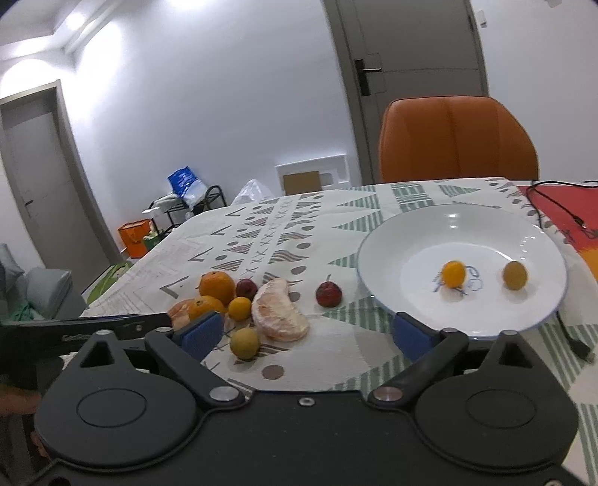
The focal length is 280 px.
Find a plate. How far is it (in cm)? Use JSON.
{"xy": [378, 239], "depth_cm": 28.6}
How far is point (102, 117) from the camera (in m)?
1.810
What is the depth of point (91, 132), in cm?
191.2
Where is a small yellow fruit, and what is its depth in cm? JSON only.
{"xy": [245, 343], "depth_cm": 22.1}
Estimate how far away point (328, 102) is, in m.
1.514
